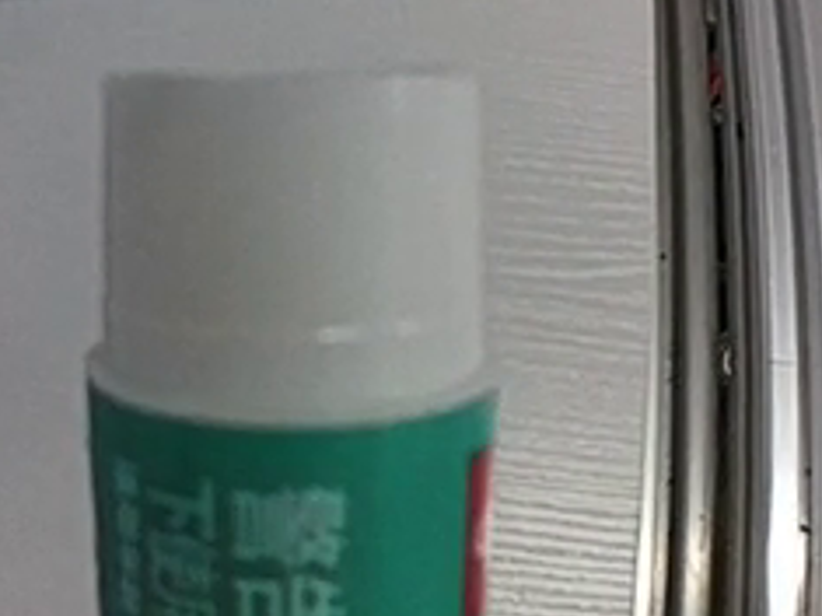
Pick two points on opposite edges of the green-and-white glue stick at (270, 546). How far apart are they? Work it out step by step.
Actual size ≈ 1.7 cm
Endpoints: (99, 546), (484, 546)
Apparent size = 484 - 99 = 385 px
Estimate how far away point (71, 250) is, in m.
0.331
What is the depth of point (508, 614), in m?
0.296
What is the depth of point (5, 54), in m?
0.355
